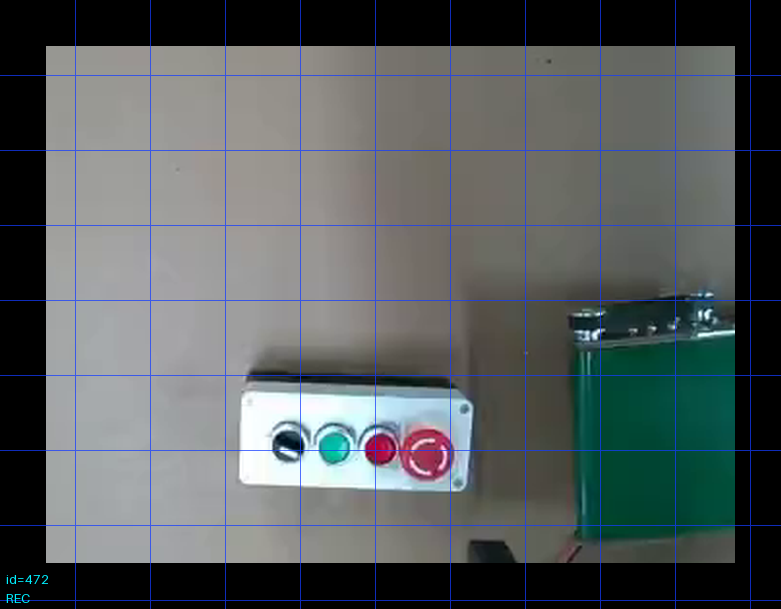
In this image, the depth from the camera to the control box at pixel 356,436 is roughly fifty-five centimetres.
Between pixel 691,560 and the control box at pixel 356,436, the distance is thirty-four centimetres.
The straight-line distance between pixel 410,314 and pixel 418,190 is ten centimetres.
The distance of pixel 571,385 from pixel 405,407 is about sixteen centimetres.
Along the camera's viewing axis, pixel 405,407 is fifty-six centimetres out.
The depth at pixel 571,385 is sixty-four centimetres.
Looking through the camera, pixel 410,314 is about sixty-two centimetres away.
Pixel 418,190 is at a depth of sixty centimetres.
